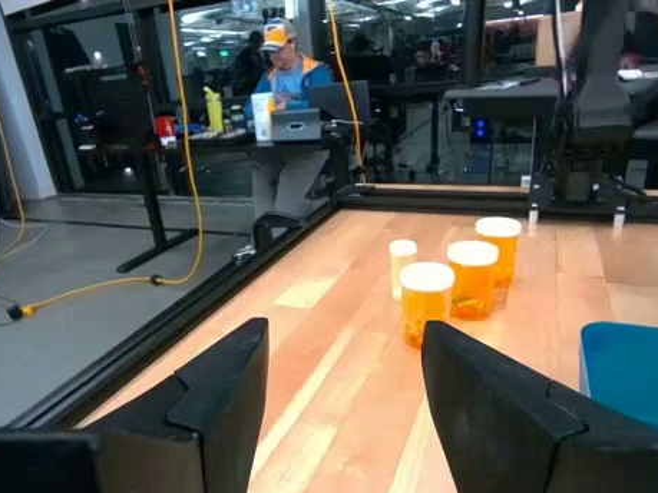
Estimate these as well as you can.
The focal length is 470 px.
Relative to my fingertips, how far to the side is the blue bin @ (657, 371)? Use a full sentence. The side offset from the fingertips to the blue bin @ (657, 371) works out to 213 mm to the right.
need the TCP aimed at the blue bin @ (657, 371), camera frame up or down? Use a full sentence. Judging by the wrist camera, the tool tip reaches alignment with the blue bin @ (657, 371) by moving down.
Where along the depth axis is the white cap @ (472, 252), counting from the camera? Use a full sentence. From where the picture was taken, the white cap @ (472, 252) is about 428 mm away.
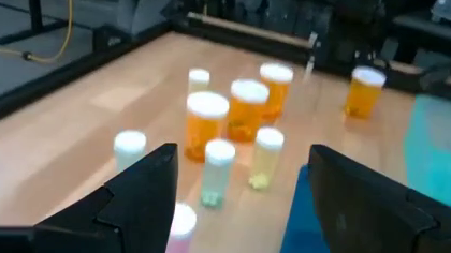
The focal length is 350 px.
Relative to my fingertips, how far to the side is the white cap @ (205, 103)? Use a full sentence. The side offset from the fingertips to the white cap @ (205, 103) works out to 18 mm to the left.
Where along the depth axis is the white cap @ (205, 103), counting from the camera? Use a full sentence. From where the picture was taken, the white cap @ (205, 103) is about 360 mm away.
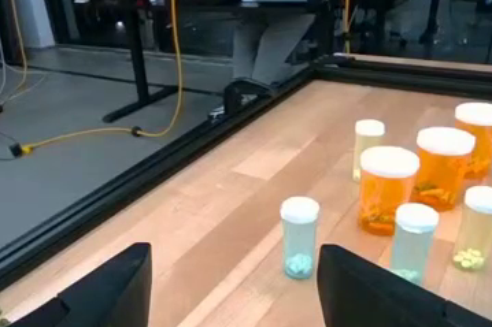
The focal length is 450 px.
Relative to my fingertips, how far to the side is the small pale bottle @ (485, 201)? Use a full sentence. The side offset from the fingertips to the small pale bottle @ (485, 201) works out to 188 mm to the right.
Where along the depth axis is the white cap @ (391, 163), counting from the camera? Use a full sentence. From where the picture was taken, the white cap @ (391, 163) is about 354 mm away.
